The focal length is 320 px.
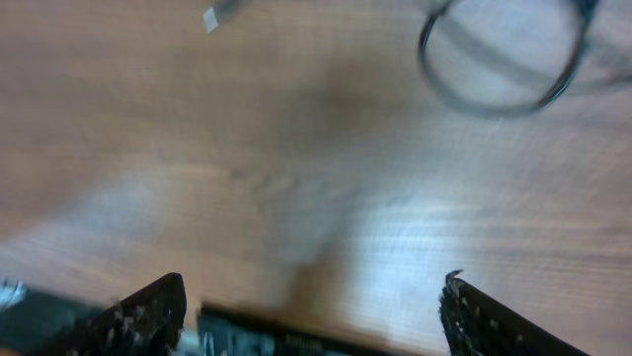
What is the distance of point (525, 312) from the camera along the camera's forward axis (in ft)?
1.053

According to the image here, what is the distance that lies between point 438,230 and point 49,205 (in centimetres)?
51.3

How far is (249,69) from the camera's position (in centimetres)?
29.8

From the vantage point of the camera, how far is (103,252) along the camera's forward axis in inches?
17.96

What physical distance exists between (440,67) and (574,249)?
20.3cm

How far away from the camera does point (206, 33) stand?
0.295 metres

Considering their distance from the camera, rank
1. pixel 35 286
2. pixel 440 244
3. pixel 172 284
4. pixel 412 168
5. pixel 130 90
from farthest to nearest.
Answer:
pixel 35 286
pixel 130 90
pixel 440 244
pixel 412 168
pixel 172 284

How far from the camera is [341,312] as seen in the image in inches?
15.11

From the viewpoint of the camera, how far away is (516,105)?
25.3cm

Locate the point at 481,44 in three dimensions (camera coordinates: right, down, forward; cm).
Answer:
(12.6, -10.3, 24.3)

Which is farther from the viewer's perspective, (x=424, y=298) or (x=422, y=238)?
(x=424, y=298)

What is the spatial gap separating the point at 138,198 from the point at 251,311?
0.199 meters

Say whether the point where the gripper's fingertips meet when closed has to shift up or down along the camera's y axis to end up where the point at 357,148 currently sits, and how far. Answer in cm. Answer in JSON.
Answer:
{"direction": "up", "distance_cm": 6.1}

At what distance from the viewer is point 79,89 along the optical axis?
0.357m

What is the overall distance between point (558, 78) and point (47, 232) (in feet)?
2.122

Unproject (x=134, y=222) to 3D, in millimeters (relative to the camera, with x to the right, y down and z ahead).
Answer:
(-238, 58, 416)

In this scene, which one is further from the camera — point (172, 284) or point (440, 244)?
point (440, 244)

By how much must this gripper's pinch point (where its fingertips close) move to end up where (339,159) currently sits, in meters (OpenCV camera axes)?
(0.022, -0.052, 0.214)

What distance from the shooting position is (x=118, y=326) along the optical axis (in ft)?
0.214

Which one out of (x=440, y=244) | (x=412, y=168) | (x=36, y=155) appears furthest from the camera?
(x=36, y=155)

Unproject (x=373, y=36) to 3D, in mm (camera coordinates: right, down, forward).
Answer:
(46, -116, 261)

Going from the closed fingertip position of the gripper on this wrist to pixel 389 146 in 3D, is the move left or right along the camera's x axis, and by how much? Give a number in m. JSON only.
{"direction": "right", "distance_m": 0.067}

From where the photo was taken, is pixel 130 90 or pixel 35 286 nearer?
pixel 130 90

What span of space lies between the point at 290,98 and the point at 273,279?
0.220 metres

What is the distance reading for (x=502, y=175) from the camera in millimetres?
276

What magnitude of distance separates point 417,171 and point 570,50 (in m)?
0.141

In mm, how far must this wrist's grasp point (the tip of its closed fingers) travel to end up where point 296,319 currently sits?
346
